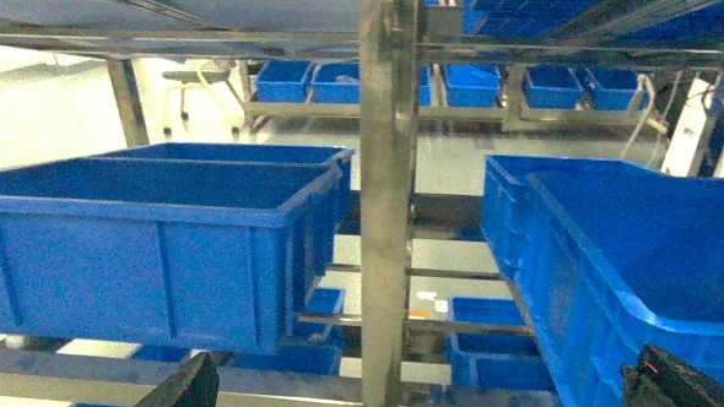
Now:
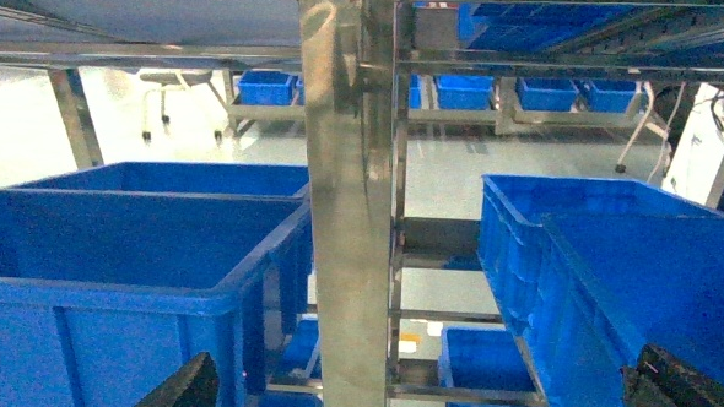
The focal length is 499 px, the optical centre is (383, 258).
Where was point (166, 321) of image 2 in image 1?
[239, 233]
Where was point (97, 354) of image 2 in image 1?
[185, 261]
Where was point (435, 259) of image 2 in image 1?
[442, 231]
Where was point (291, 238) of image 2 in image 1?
[325, 189]
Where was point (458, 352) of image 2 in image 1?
[462, 317]
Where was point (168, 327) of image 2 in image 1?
[241, 238]
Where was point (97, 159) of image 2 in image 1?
[144, 140]
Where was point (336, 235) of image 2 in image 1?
[376, 144]
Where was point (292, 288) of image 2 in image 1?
[323, 236]
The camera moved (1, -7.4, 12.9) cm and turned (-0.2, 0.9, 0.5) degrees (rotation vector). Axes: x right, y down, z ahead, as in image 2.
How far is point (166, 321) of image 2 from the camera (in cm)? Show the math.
In image 1: (239, 233)
Lens distortion: small
Corrected for the turn = (239, 233) rotated by (0.2, -0.9, -0.5) degrees = (230, 232)
Disparity in y = 232 - 321 = -89 px
Pixels from centre = 232 - 258 = -26 px
Depth = (focal length * move down - pixels from centre * move ahead) / disparity = (499 * (-7.4) - (-26) * 12.9) / (-89) = (-3692.6 - (-335.4)) / (-89) = -3357.2 / (-89) = 37.7 cm
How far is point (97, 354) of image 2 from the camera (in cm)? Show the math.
In image 1: (185, 261)
Lens distortion: small
Corrected for the turn = (185, 261) rotated by (0.2, -0.9, -0.5) degrees = (176, 261)
Disparity in y = 261 - 354 = -93 px
Pixels from centre = 261 - 258 = 3 px
Depth = (focal length * move down - pixels from centre * move ahead) / disparity = (499 * (-7.4) - 3 * 12.9) / (-93) = (-3692.6 - 38.7) / (-93) = -3731.3 / (-93) = 40.1 cm
